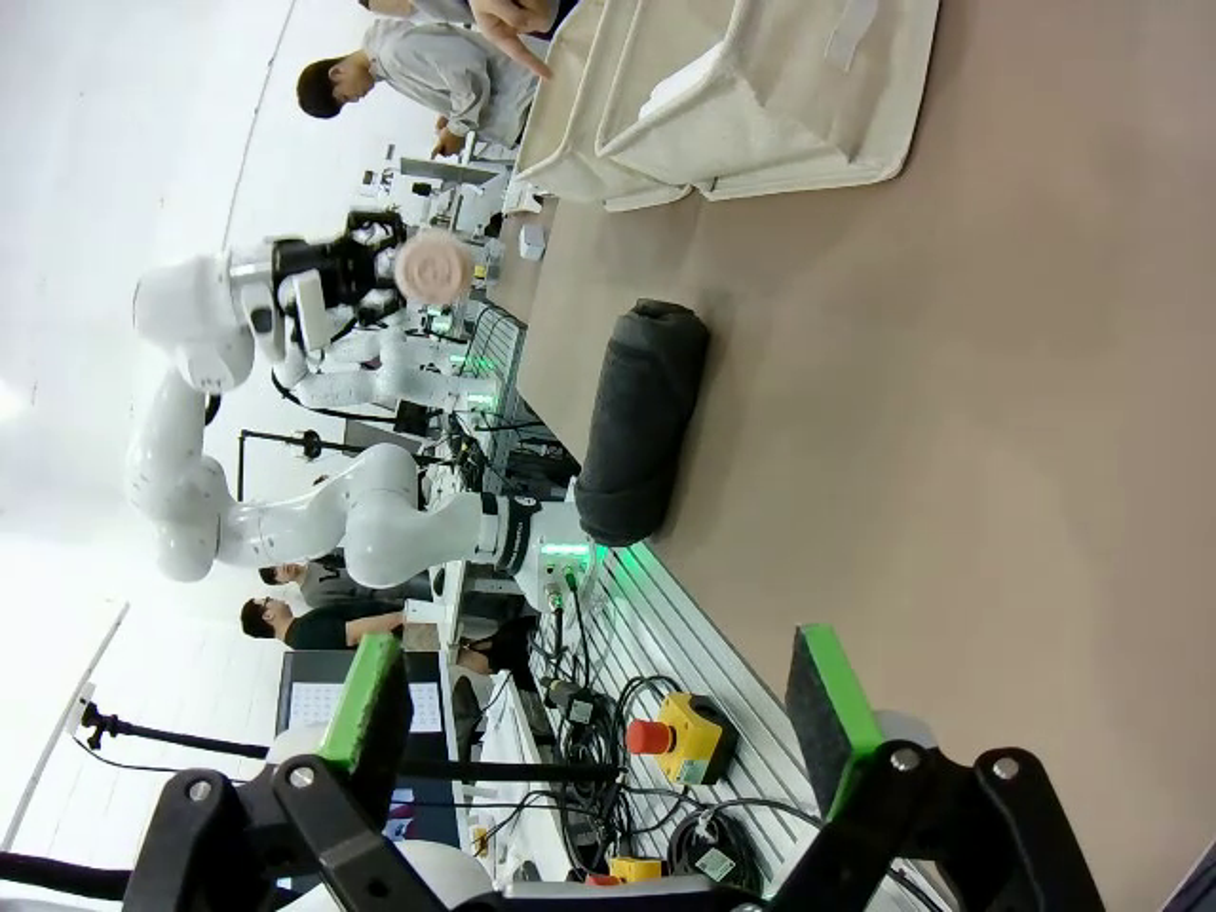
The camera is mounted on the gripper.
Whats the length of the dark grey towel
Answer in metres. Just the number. 0.207
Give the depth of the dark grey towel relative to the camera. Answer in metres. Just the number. 0.538
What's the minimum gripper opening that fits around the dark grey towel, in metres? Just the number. 0.076
